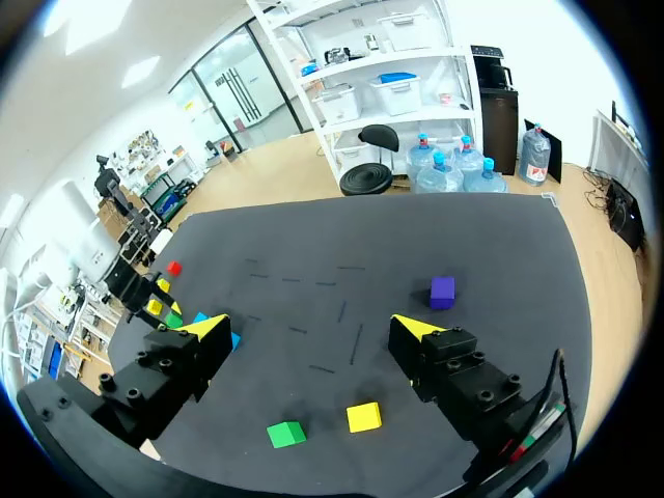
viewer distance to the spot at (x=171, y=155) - 343.6 cm
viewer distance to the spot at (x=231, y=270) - 45.7 cm
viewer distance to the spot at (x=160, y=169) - 327.7 cm
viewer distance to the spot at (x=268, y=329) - 32.2 cm
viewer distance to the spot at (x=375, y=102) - 141.1 cm
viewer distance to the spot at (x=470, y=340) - 6.1 cm
